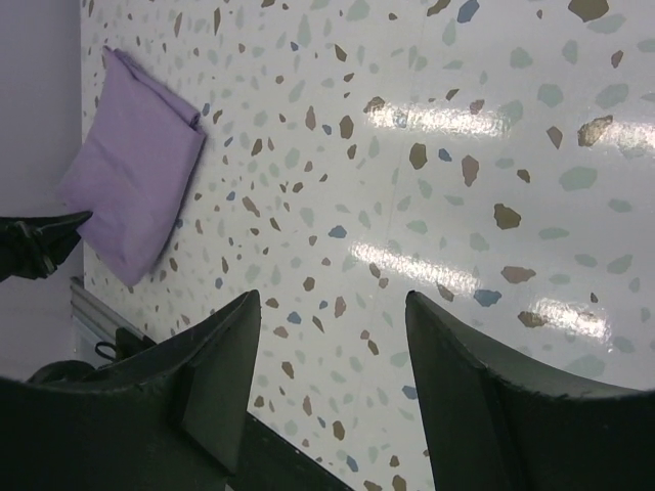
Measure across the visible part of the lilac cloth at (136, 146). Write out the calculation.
Actual span ~ 24.5 cm
Opposite edges: (101, 258), (157, 83)
Apparent span = sqrt((157 - 101)**2 + (258 - 83)**2) = 184 px
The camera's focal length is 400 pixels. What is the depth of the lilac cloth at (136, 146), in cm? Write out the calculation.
Distance = focal length * actual span / apparent span = 400 * 24.5 / 184 = 53.3 cm
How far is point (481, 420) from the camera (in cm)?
7.2
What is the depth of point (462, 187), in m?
0.280
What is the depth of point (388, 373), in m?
0.336
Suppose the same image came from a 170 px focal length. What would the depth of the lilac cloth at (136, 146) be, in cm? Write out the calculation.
Distance = focal length * actual span / apparent span = 170 * 24.5 / 184 = 22.6 cm
